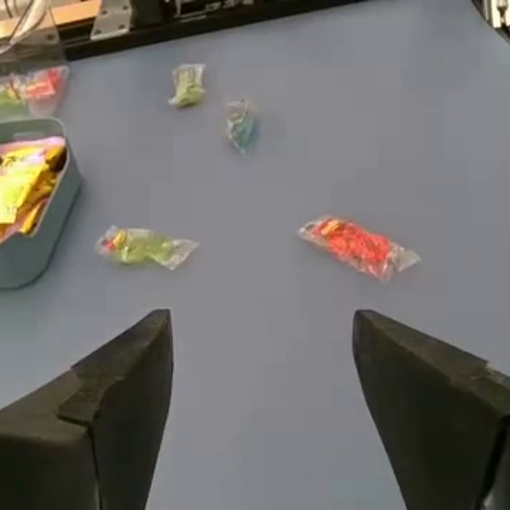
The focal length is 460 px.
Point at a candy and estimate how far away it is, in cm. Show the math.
Location: (364, 248)
Endpoints: (308, 222), (402, 269)
Apparent span = √((402 − 308)² + (269 − 222)²) = 105 px
Real span ≈ 7.6 cm
Distance from the camera = focal length × real span ÷ apparent span = 460 × 7.6 ÷ 105 = 33.3 cm
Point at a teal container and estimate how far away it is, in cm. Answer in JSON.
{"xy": [6, 267], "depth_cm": 34.7}
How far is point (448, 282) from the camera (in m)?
0.301
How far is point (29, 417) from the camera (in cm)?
6.0
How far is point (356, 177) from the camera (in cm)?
37.2
